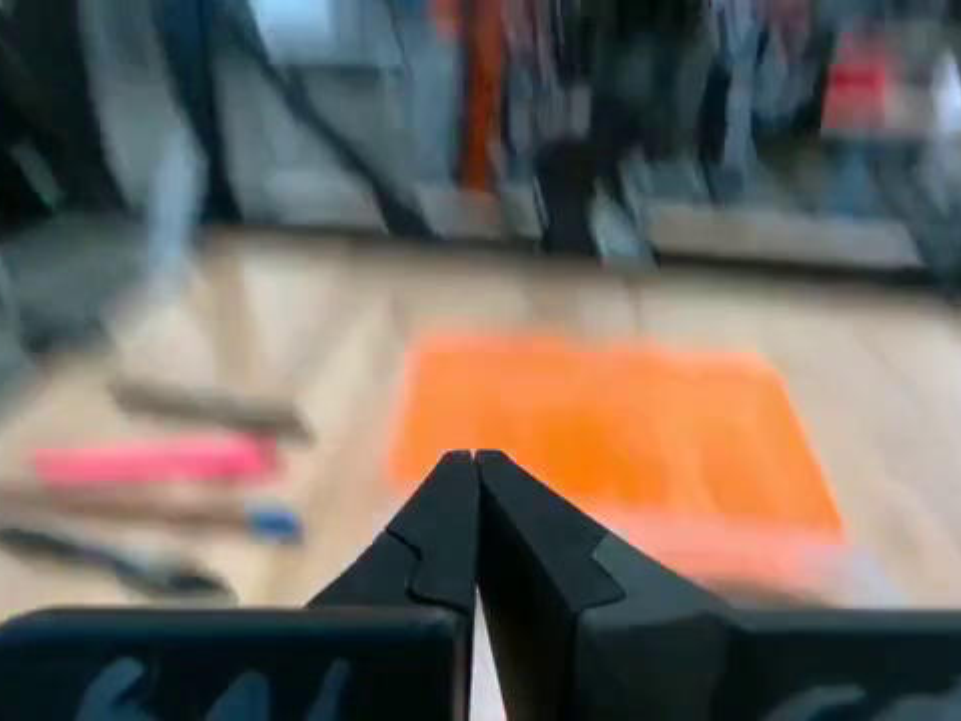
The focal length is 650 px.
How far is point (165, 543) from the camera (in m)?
0.317
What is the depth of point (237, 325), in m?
0.507
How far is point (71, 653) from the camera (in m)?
0.035
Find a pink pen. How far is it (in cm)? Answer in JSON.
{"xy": [225, 459], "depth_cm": 37.1}
